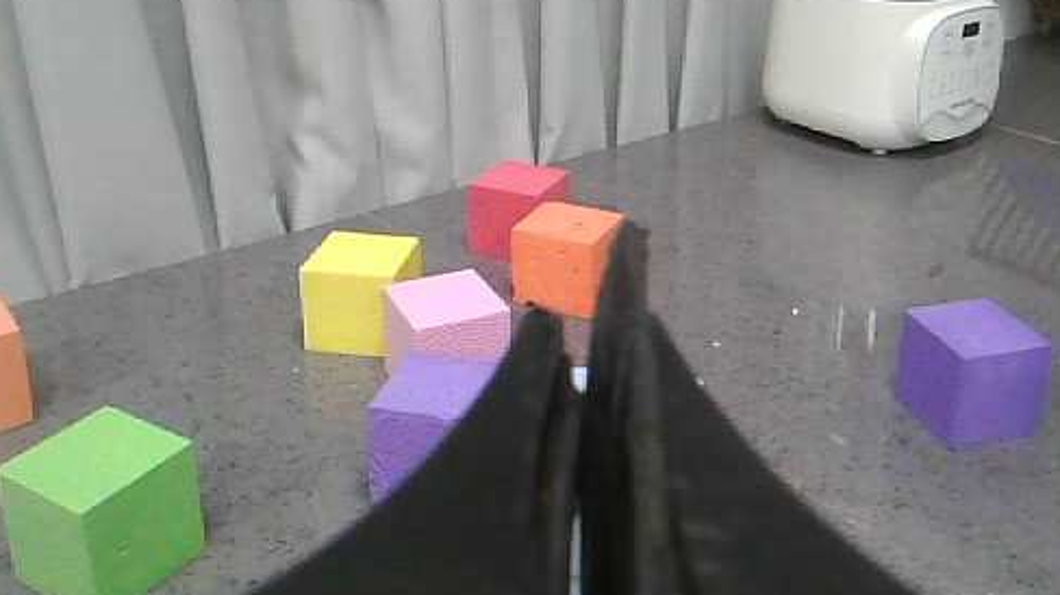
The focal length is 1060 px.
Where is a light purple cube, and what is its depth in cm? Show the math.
Position in the image: (974, 365)
Edge pixels: (974, 300), (974, 444)
Span in the image = 444 - 300 = 144 px
Real span ≈ 8.5 cm
Distance = focal length · real span / span in the image = 1060 · 8.5 / 144 = 62.6 cm
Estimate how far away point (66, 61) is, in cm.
71.9
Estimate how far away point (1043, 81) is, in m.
1.376
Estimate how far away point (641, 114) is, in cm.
111.4
